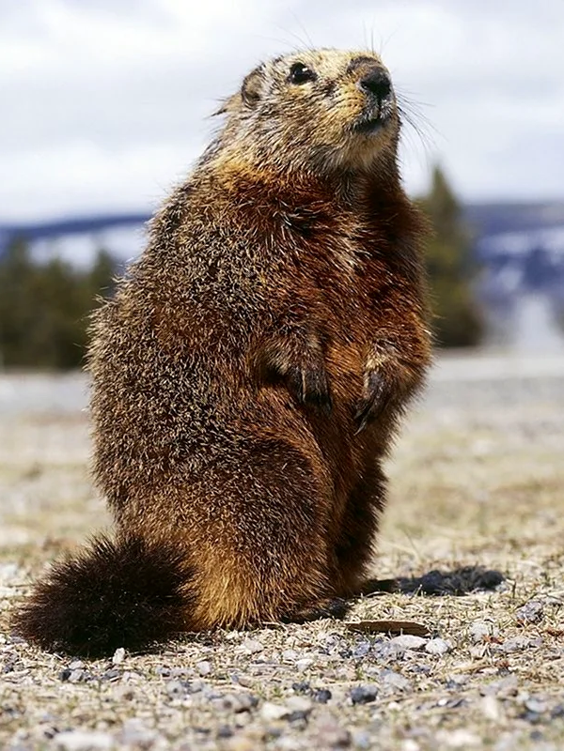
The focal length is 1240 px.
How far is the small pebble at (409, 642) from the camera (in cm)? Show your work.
Edge pixels: (390, 640), (426, 644)
Real size ≈ 17.2 cm
Size in pixels = √((426 − 390)² + (644 − 640)²) = 36 px
Distance from the camera = focal length × real size ÷ size in pixels = 1240 × 17.2 ÷ 36 = 592.4 cm
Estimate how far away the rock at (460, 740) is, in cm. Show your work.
Edge pixels: (439, 740), (481, 737)
Real size ≈ 14.3 cm
Size in pixels = √((481 − 439)² + (740 − 737)²) = 42 px
Distance from the camera = focal length × real size ÷ size in pixels = 1240 × 14.3 ÷ 42 = 422.2 cm
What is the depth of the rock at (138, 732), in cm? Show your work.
Edge pixels: (121, 729), (155, 742)
Real size ≈ 12.8 cm
Size in pixels = √((155 − 121)² + (742 − 729)²) = 36 px
Distance from the camera = focal length × real size ÷ size in pixels = 1240 × 12.8 ÷ 36 = 440.9 cm
